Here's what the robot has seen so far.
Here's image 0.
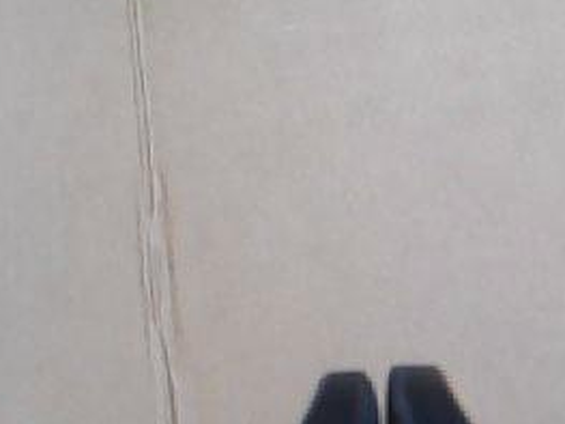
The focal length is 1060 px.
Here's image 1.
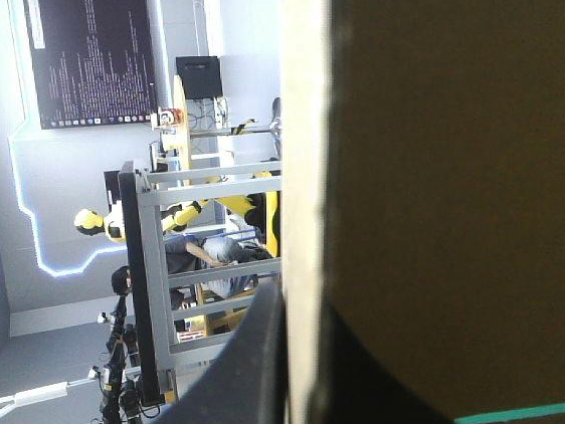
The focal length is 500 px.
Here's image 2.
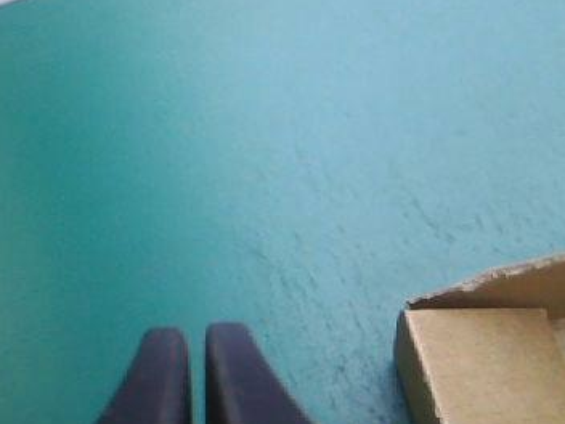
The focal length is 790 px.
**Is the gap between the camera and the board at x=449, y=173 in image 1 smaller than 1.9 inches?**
no

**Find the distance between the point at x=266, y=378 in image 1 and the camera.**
3.1 inches

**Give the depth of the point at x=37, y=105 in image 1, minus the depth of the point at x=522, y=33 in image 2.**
161.6 inches

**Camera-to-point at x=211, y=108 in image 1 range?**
173.7 inches

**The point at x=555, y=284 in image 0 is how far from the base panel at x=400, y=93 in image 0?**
3.3 inches

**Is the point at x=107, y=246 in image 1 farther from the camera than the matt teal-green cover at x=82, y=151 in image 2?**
yes

